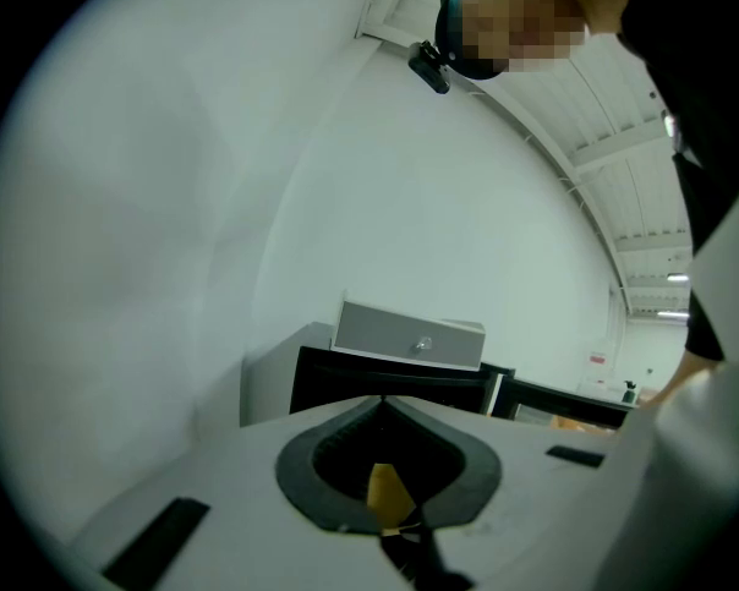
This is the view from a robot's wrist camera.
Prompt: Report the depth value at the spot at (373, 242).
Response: about 0.604 metres

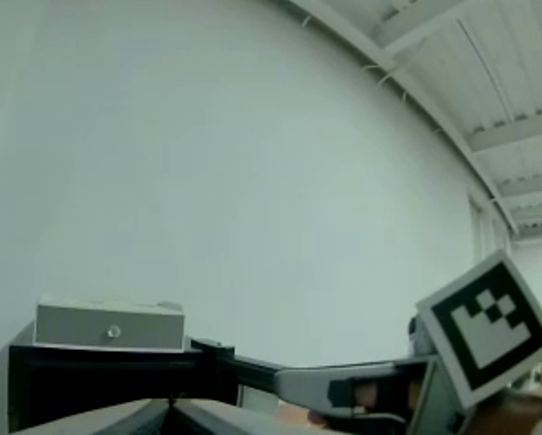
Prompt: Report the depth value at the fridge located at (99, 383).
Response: about 0.314 metres

